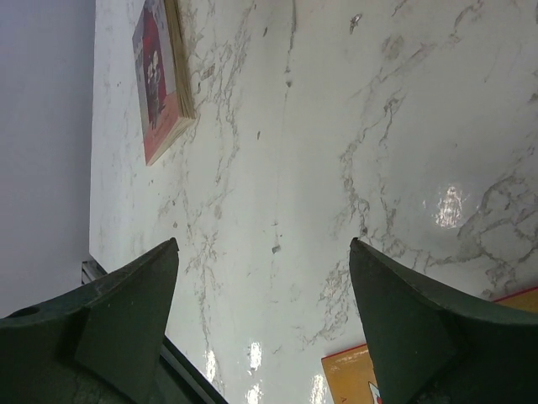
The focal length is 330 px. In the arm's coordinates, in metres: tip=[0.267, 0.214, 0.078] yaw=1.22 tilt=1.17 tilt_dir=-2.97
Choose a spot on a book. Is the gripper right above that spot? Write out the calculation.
Book: at (165, 96)
Where the gripper would land: (352, 242)
Error right in the picture ≈ -0.232 m
Error up in the picture ≈ 0.154 m
Picture right, in the arm's axes = (cos(yaw), sin(yaw)) = (cos(1.22), sin(1.22)) = (0.344, 0.939)
Picture up, in the arm's axes = (-sin(yaw), cos(yaw)) = (-0.939, 0.344)
Move = error right × picture right + error up × picture up = -0.232 × (0.344, 0.939) + 0.154 × (-0.939, 0.344) = (-0.224, -0.165) m
New position = tip + move = (0.267, 0.214) + (-0.224, -0.165) = (0.043, 0.049) m
Length of the move = √((-0.224)² + (-0.165)²) = 0.278 m
Lined up (within 0.02 m)? 0.278 ≥ 0.02, so no
